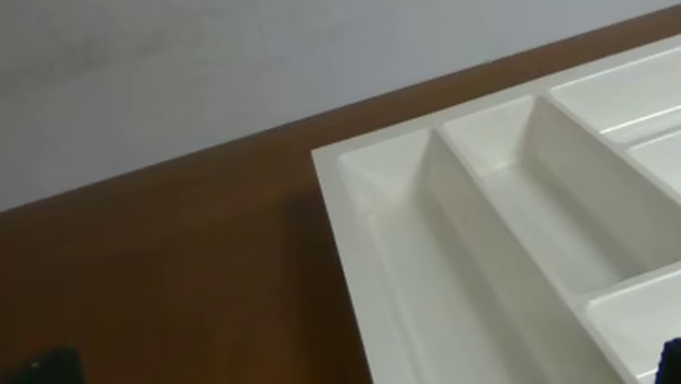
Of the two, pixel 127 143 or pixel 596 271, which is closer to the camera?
pixel 596 271

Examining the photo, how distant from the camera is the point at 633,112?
0.443 m

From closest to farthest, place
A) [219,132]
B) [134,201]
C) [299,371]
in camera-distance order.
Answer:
[299,371]
[134,201]
[219,132]

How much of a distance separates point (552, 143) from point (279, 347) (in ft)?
0.761

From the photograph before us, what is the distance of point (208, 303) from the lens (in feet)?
1.347

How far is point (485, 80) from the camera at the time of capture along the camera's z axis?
589 millimetres

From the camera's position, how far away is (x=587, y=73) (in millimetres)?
430

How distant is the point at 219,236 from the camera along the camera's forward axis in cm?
47.6

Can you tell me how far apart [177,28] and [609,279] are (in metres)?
0.429

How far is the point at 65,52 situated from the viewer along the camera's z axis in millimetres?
557

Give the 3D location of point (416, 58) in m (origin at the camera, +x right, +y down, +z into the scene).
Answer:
(0.079, -0.137, 0.609)

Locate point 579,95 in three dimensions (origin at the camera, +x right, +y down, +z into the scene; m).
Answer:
(0.176, -0.071, 0.431)

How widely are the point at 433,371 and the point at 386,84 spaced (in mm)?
367

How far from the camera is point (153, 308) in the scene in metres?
0.423

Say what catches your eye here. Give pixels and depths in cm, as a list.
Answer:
- container (670,197): 30.0 cm

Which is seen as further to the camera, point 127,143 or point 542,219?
point 127,143

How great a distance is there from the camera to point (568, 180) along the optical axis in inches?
15.82

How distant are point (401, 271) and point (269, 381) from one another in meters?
0.104
